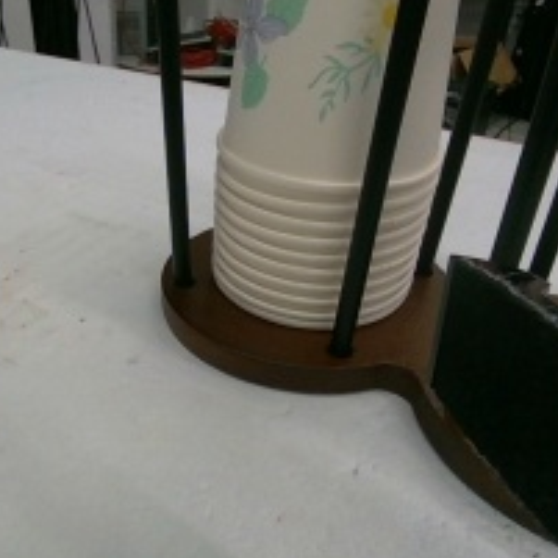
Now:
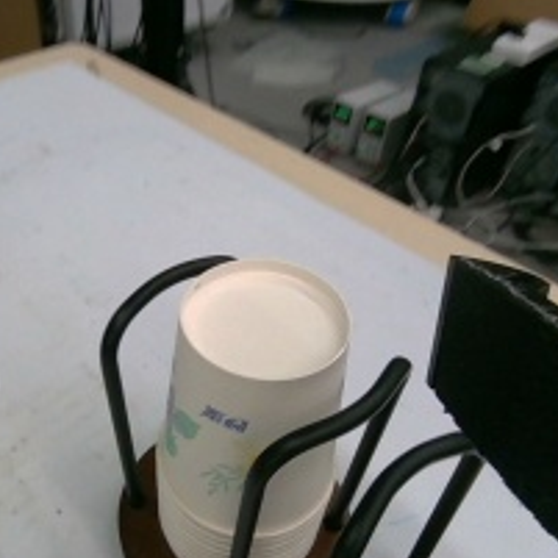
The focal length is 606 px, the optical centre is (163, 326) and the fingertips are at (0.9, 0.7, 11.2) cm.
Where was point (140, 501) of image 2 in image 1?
[191, 282]
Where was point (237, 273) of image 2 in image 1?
out of view
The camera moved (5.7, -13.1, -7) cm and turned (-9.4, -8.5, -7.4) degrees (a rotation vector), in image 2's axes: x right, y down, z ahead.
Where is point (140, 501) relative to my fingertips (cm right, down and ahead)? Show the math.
Same point in image 1: (191, 282)
Lens distortion: small
Without the rotation = (191, 282) rotated by (9.4, 8.5, 7.4) degrees = (297, 188)
Shift in y = 188 - 501 = -313 px
Pixels from centre = 188 - 326 = -138 px
Depth = (focal length × move down - pixels from centre × move ahead) / shift = (606 × (-13.1) - (-138) × (-7)) / (-313) = (-7938.6 - 966) / (-313) = -8904.6 / (-313) = 28.4 cm
Right of the camera = (x - centre x) × depth / focal length = (140 - 163) × 28.4 / 606 = -1.1 cm
Down from the camera = (y - centre y) × depth / focal length = (501 - 326) × 28.4 / 606 = 8.2 cm
Offset = (right, down, depth) - fingertips = (-1.1, 8.2, 28.4) - (0.9, 0.7, 11.2) = (-2.0, 7.5, 17.2) cm
Between the fingers? no
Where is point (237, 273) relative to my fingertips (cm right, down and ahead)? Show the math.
Same point in image 1: out of view, so can't triangulate
Depth ≈ 20.6 cm
Right of the camera = (x - centre x) × depth / focal length = (237 - 163) × 20.6 / 606 = 2.5 cm
Down from the camera = (y - centre y) × depth / focal length = (273 - 326) × 20.6 / 606 = -1.8 cm
Offset = (right, down, depth) - fingertips = (2.5, -1.8, 20.6) - (0.9, 0.7, 11.2) = (1.6, -2.5, 9.4) cm
Between the fingers? no
